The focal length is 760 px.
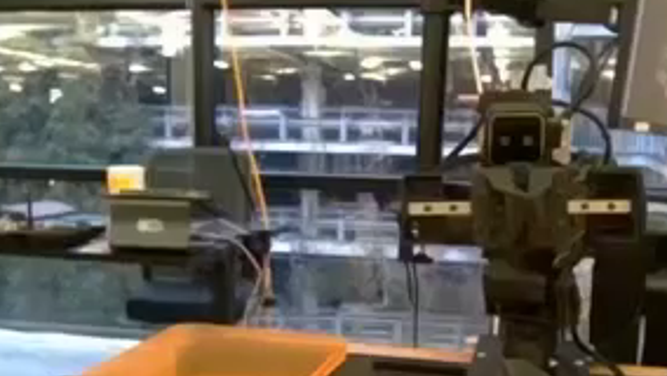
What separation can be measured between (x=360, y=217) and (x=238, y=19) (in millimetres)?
868

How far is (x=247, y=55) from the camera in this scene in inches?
116.05

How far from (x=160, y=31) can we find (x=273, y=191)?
73.0 centimetres

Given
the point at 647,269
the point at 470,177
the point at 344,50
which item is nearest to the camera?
the point at 470,177

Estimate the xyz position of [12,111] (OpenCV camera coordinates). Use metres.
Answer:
(-1.264, -0.294, 3.112)

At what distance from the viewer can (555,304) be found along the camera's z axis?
0.692 meters

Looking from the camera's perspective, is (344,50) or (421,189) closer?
(421,189)

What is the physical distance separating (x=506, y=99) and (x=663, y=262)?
656 mm

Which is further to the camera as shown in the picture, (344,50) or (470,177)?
(344,50)

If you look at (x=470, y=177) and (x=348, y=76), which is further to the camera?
(x=348, y=76)

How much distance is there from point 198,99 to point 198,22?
0.928ft

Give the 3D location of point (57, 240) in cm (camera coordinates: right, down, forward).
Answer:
(-64.4, 12.7, 180.8)

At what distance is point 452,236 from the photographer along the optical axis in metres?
0.602

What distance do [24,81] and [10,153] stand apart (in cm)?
29.6

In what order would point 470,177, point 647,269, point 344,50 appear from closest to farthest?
1. point 470,177
2. point 647,269
3. point 344,50

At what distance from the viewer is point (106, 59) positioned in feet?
9.921

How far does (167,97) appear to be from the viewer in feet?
9.824

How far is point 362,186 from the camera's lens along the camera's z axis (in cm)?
294.2

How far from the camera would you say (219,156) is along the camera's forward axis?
220.7cm

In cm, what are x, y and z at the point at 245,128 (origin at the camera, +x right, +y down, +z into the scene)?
(-33.0, -22.1, 295.1)

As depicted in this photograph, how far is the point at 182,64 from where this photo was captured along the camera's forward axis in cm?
297.0

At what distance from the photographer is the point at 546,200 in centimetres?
56.0

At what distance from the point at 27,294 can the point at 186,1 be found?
1571 millimetres
